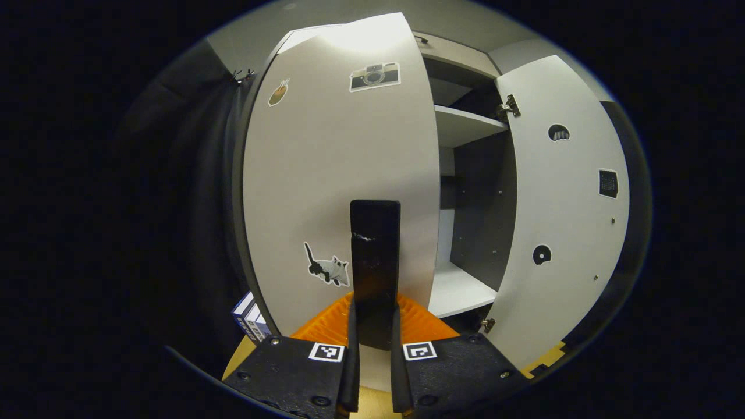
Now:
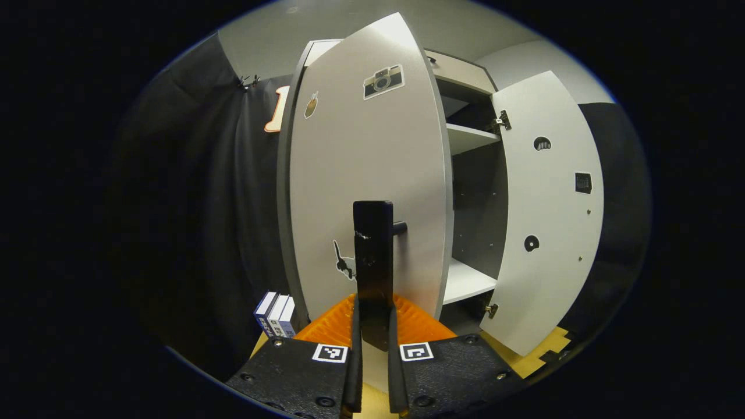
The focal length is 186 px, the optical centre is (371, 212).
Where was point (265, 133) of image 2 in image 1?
hidden
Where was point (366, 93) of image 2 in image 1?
[354, 85]
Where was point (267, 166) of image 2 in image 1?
hidden
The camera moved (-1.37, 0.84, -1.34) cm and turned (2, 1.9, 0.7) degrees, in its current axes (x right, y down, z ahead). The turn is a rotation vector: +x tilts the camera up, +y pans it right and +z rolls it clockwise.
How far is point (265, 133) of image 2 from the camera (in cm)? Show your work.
Match in image 1: hidden, so can't triangulate
Estimated depth ≈ 51.2 cm
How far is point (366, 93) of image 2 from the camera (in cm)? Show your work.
Match in image 1: (354, 85)
Lens distortion: too large to triangulate
Estimated depth ≈ 13.8 cm
